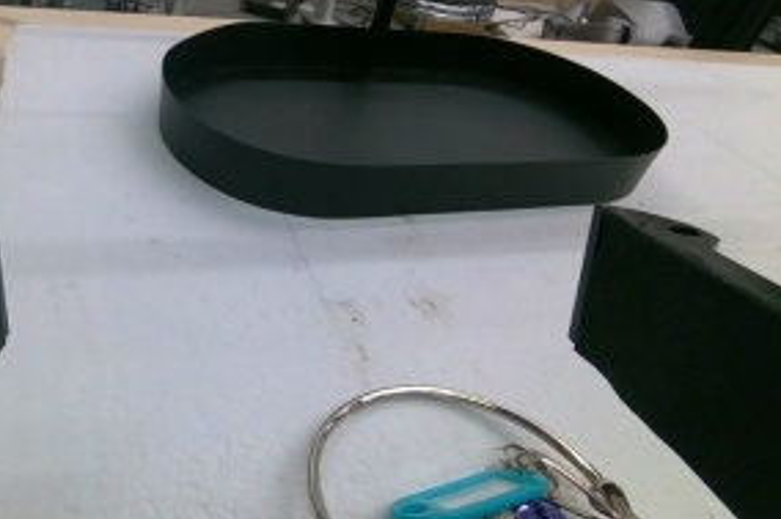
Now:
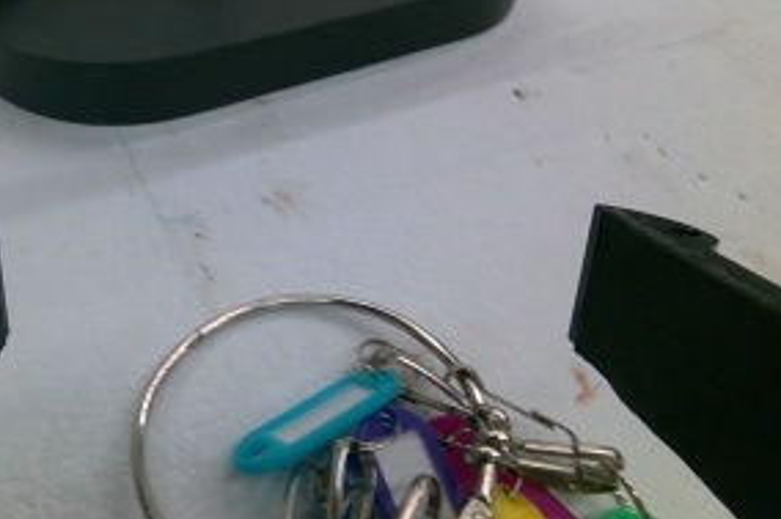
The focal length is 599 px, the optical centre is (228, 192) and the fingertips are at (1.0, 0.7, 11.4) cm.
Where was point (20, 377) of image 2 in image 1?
[201, 402]
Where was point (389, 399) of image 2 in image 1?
[537, 495]
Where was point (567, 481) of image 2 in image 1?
out of view
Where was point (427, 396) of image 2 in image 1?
[571, 504]
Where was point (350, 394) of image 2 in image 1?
[496, 485]
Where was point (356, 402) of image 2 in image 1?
[504, 491]
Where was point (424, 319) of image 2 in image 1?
[563, 438]
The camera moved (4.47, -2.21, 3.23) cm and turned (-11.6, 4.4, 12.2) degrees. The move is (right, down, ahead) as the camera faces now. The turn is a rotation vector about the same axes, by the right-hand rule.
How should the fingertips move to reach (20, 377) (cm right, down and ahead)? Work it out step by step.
In image 1: (201, 402)
Lens distortion: small
With the camera's turn undone = (201, 402) rotated by (11.6, -4.4, -12.2) degrees = (188, 280)
Disparity in x = 188 - 20 = 168 px
Pixels from centre = 188 - 228 = -40 px
Depth = (focal length · move right - pixels from centre · move ahead) / disparity = (599 · 4.47 - (-40) · 3.23) / 168 = (2677.53 - (-129.2)) / 168 = 2806.73 / 168 = 16.7 cm
Right of the camera = (x - centre x) · depth / focal length = (20 - 228) · 16.7 / 599 = -5.8 cm
Down from the camera = (y - centre y) · depth / focal length = (377 - 192) · 16.7 / 599 = 5.2 cm
Offset = (right, down, depth) - fingertips = (-5.8, 5.2, 16.7) - (1.0, 0.7, 11.4) = (-6.8, 4.5, 5.3) cm
Is that point where the fingertips would close? no
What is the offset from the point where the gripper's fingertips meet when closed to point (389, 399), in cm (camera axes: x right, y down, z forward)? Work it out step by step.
In image 1: (537, 495)
Lens distortion: small
With the camera's turn undone = (537, 495) rotated by (11.6, -4.4, -12.2) degrees = (502, 290)
Disparity in x = 502 - 389 = 113 px
Pixels from centre = 502 - 228 = 274 px
Depth = (focal length · move right - pixels from centre · move ahead) / disparity = (599 · 4.47 - 274 · 3.23) / 113 = (2677.53 - 885.02) / 113 = 1792.51 / 113 = 15.9 cm
Right of the camera = (x - centre x) · depth / focal length = (389 - 228) · 15.9 / 599 = 4.3 cm
Down from the camera = (y - centre y) · depth / focal length = (399 - 192) · 15.9 / 599 = 5.5 cm
Offset = (right, down, depth) - fingertips = (4.3, 5.5, 15.9) - (1.0, 0.7, 11.4) = (3.3, 4.8, 4.5) cm
Is that point where the fingertips would close? no
